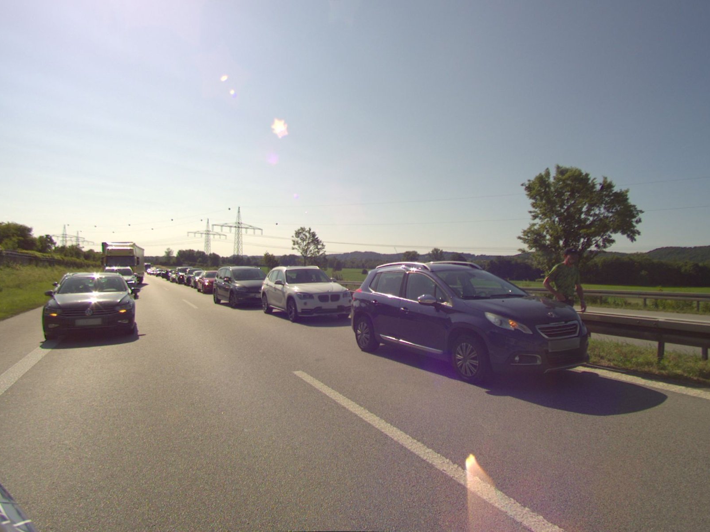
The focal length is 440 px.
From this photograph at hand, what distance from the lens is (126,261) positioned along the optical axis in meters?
39.1

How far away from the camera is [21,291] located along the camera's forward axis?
29196 mm

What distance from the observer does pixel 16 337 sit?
10168 millimetres

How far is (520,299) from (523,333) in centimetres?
76

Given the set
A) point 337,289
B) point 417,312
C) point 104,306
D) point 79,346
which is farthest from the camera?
point 337,289

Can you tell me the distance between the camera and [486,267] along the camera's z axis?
7.25 meters

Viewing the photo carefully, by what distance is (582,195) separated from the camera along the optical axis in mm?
26929

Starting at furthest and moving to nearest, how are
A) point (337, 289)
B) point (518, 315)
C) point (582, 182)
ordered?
1. point (582, 182)
2. point (337, 289)
3. point (518, 315)

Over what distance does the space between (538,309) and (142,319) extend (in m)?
12.1

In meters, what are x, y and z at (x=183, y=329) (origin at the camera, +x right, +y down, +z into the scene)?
(-4.41, 1.59, 11.20)

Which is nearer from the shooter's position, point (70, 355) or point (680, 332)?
point (680, 332)

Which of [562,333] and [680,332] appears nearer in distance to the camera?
[562,333]

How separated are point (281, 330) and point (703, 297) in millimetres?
16706

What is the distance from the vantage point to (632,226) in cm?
2578

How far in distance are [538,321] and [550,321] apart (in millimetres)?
161

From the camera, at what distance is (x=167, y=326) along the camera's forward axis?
1172cm

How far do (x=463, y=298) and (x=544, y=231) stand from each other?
24.0 metres

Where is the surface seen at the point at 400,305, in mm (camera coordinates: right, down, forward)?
(704, 601, 6919)

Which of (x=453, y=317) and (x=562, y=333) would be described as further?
(x=453, y=317)

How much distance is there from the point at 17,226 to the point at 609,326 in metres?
55.9

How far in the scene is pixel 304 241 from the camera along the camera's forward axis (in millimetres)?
74262

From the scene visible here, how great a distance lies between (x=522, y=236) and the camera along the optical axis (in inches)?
1134

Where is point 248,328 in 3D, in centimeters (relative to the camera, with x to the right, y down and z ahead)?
(-276, 157, 1131)
